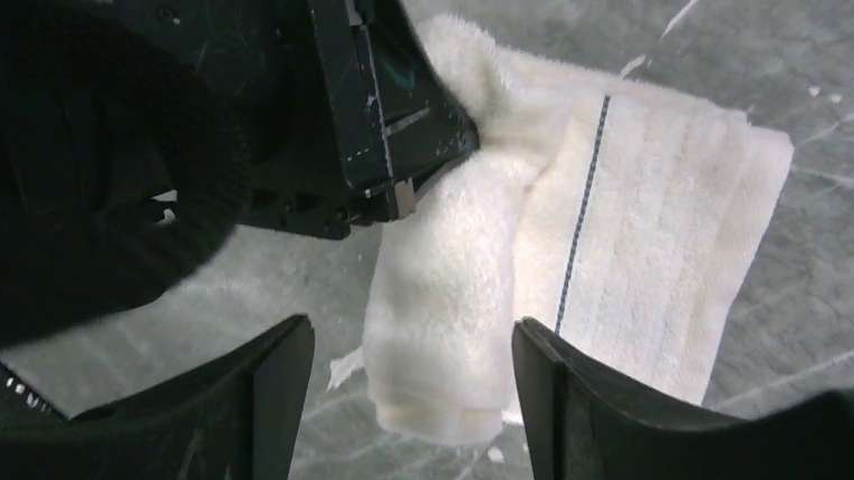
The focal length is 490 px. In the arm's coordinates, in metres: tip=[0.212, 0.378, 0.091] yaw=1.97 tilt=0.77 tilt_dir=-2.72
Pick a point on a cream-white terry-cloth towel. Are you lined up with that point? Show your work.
Cream-white terry-cloth towel: at (589, 229)
Going straight down, the gripper lands at: (416, 308)
Offset right in the picture ≈ 0.073 m
Offset up in the picture ≈ 0.028 m
Picture right, in the arm's axes = (cos(yaw), sin(yaw)) = (cos(1.97), sin(1.97)) = (-0.389, 0.921)
Picture up, in the arm's axes = (-sin(yaw), cos(yaw)) = (-0.921, -0.389)
Move = offset right × picture right + offset up × picture up = 0.073 × (-0.389, 0.921) + 0.028 × (-0.921, -0.389) = (-0.054, 0.056) m
Goal = tip + move = (0.212, 0.378) + (-0.054, 0.056) = (0.158, 0.434) m
Distance to move = √((-0.054)² + 0.056²) = 0.078 m
Lined up (within 0.02 m)? 0.078 ≥ 0.02, so no
